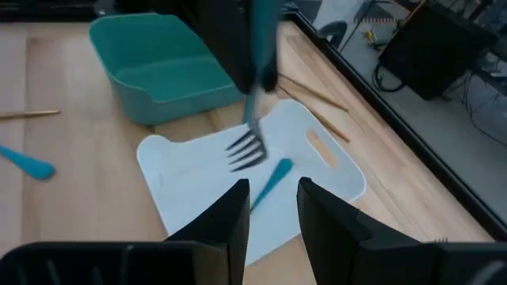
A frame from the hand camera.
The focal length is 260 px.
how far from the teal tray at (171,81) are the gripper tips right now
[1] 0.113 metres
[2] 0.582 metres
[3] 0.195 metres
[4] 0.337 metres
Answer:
[4]
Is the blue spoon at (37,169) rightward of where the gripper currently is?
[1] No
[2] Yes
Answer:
[1]
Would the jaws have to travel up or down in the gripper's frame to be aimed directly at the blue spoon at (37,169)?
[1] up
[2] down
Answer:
[2]
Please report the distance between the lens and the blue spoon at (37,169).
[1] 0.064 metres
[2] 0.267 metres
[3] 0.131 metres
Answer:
[2]
